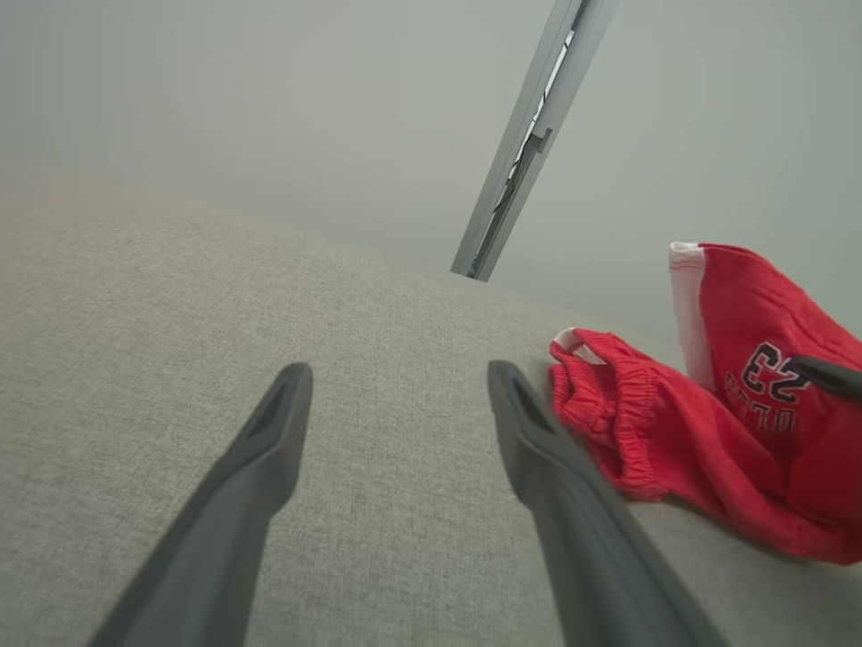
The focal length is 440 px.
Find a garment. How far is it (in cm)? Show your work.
Position in the image: (731, 431)
Opposite edges: (704, 514), (787, 276)
Apparent size = sqrt((787 - 704)**2 + (514 - 276)**2) = 252 px
True size ~ 14.5 cm
Depth = focal length * true size / apparent size = 440 * 14.5 / 252 = 25.3 cm
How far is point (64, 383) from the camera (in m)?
0.201
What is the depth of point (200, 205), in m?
0.417
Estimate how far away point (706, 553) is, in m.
0.227
